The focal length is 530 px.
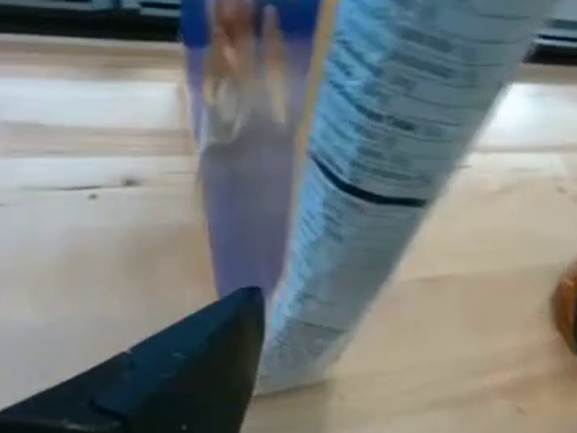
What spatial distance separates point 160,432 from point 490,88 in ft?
0.214

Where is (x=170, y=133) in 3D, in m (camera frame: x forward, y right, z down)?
(0.321, -0.067, -0.048)

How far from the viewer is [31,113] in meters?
0.313

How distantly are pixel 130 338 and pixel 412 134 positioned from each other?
0.667 feet

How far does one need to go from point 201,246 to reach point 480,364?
0.520 ft

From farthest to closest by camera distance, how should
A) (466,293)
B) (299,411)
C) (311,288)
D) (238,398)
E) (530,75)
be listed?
(530,75), (466,293), (299,411), (311,288), (238,398)

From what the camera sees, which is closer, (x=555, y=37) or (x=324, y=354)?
(x=324, y=354)

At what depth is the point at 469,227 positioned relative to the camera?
314mm

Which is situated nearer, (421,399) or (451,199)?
(421,399)

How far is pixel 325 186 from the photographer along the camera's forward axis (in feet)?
0.319

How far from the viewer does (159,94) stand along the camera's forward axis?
335 mm

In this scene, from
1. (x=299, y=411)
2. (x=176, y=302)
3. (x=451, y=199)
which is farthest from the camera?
(x=451, y=199)

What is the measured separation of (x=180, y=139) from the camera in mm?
319

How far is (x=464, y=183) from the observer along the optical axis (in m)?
0.334

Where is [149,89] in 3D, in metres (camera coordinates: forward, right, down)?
(0.337, -0.082, -0.077)

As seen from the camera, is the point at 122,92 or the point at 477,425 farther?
the point at 122,92

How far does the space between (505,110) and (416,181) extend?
0.334m

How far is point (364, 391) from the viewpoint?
248 millimetres

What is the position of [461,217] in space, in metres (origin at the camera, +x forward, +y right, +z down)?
(0.318, 0.109, 0.000)

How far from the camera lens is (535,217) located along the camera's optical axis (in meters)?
0.327

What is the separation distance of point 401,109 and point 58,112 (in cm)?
28.2

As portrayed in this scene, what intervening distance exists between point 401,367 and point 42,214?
0.634 ft

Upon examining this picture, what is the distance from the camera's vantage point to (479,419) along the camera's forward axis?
9.71 inches
